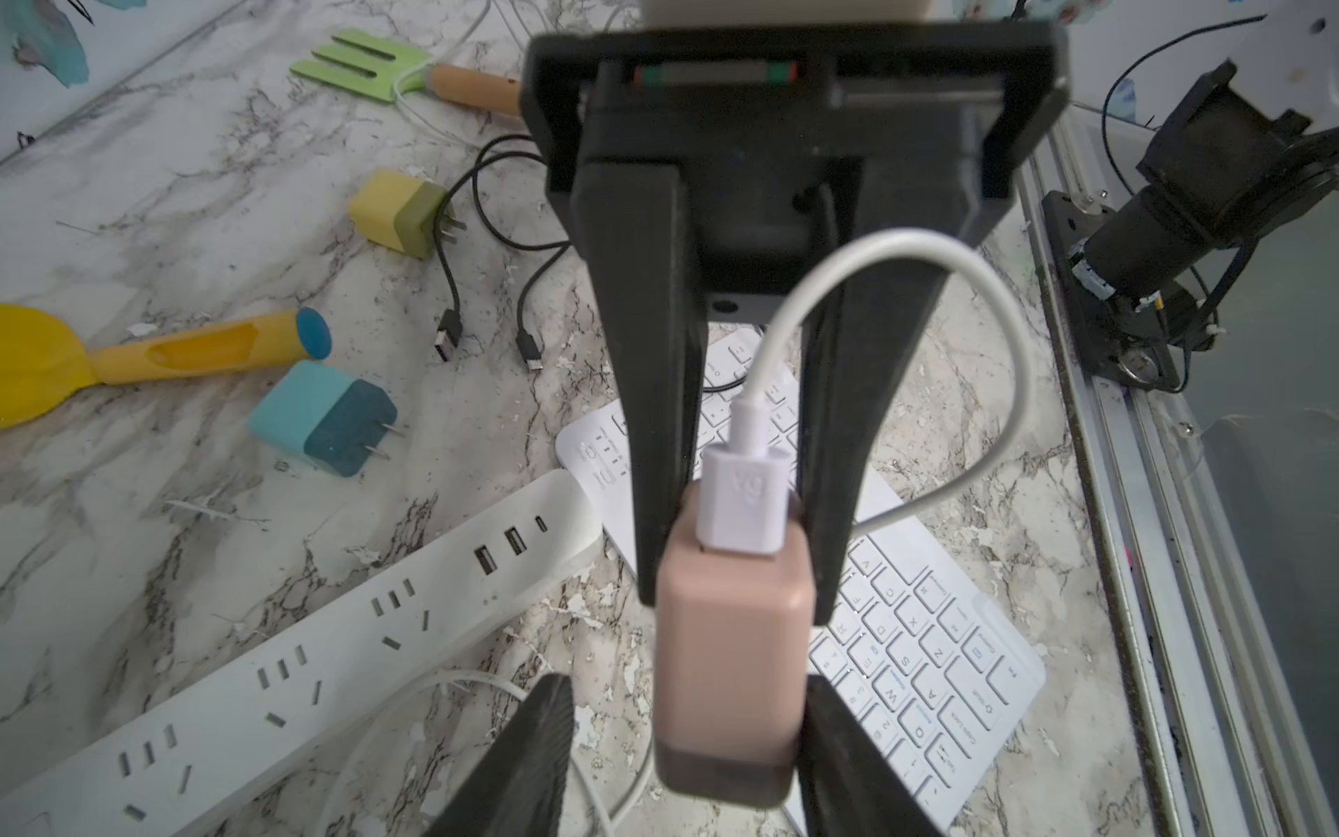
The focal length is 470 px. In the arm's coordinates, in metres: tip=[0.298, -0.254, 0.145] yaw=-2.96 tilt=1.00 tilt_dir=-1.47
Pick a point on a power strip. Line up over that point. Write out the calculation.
Power strip: pixel (325, 653)
Spot straight below the gripper: (676, 691)
Offset right in the image ≈ -0.123 m
Offset up in the image ≈ 0.016 m
Image right, in the arm's axes = (cos(yaw), sin(yaw)) = (cos(-2.96), sin(-2.96)) = (-0.984, -0.181)
Image up, in the arm's axes = (-sin(yaw), cos(yaw)) = (0.181, -0.984)
Move = offset right · image right + offset up · image up = -0.123 · (-0.984, -0.181) + 0.016 · (0.181, -0.984) = (0.124, 0.007) m
New position = tip + move = (0.298, -0.254) + (0.124, 0.007) = (0.422, -0.247) m
Length of the move = √(0.124² + 0.007²) = 0.124 m
Already lined up (within 0.02 m)? 0.124 ≥ 0.02, so no
